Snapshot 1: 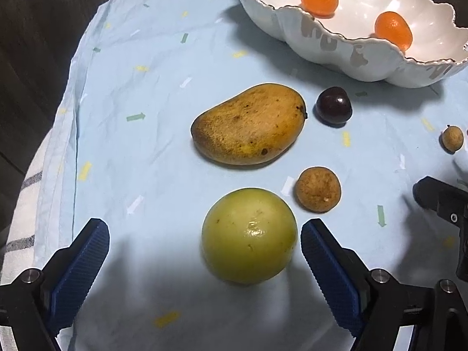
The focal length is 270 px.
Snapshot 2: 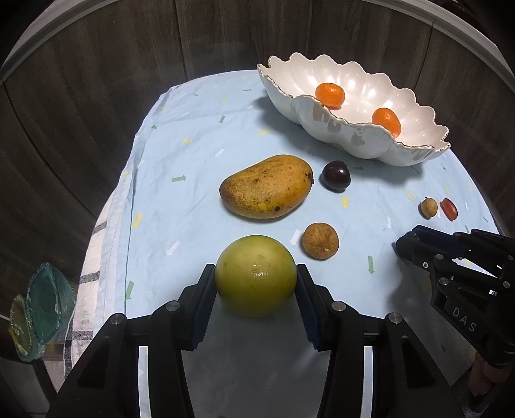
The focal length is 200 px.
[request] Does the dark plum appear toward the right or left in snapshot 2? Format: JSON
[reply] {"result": "right"}
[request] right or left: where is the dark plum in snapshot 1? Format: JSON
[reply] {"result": "right"}
